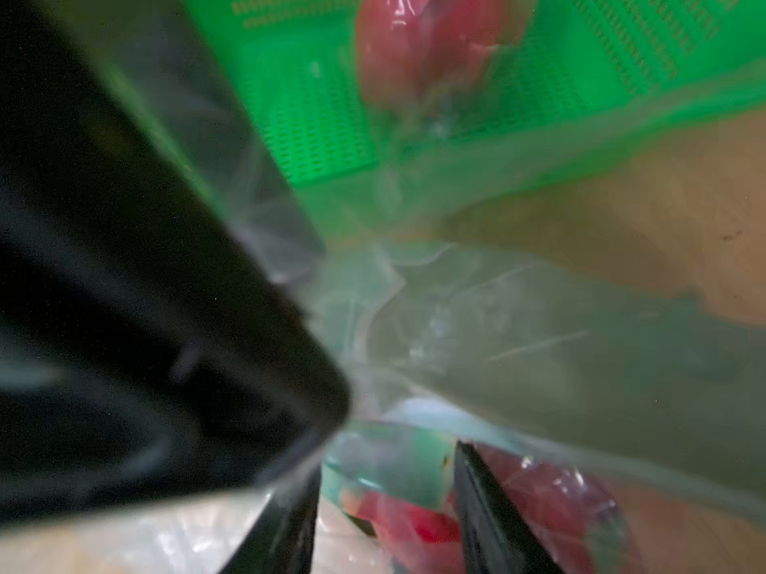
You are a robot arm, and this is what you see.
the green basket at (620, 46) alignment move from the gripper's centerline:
right 18 centimeters / up 12 centimeters
